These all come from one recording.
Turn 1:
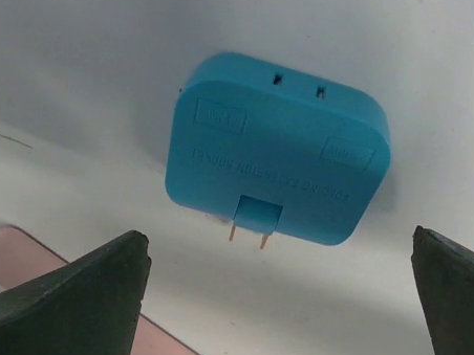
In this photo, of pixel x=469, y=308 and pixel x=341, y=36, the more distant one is pixel x=341, y=36.
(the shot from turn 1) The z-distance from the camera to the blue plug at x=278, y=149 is 13 cm.
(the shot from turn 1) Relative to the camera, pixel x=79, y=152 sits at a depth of 17 cm.
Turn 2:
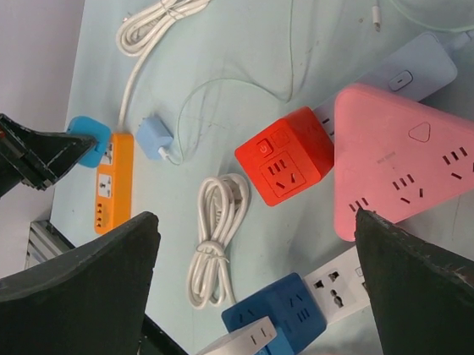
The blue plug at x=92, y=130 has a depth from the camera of 52 cm.
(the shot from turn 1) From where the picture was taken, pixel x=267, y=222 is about 15 cm away.
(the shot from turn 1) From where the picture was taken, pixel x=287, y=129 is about 13 cm away.
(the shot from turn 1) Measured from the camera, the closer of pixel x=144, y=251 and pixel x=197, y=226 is pixel x=144, y=251.
